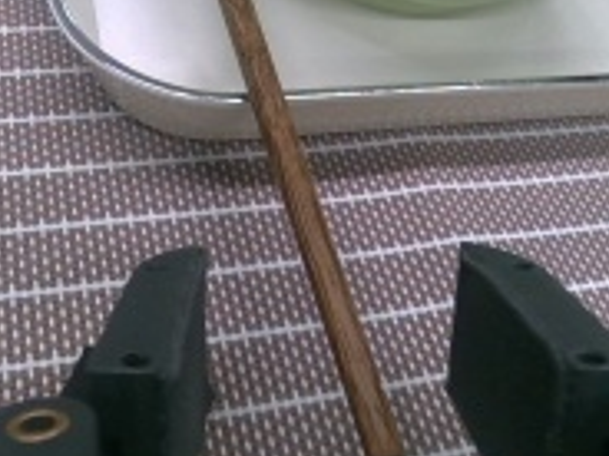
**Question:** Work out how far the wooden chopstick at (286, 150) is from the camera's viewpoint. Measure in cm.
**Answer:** approximately 11.3 centimeters

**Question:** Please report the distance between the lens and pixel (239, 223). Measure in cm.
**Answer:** approximately 13.2 centimeters

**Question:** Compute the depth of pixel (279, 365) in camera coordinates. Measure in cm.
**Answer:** approximately 11.7 centimeters

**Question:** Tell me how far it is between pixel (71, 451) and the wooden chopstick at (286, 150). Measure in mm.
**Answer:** approximately 62 millimeters

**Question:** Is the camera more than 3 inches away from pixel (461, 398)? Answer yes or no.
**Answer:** yes

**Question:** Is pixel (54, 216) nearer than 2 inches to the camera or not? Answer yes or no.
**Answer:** no

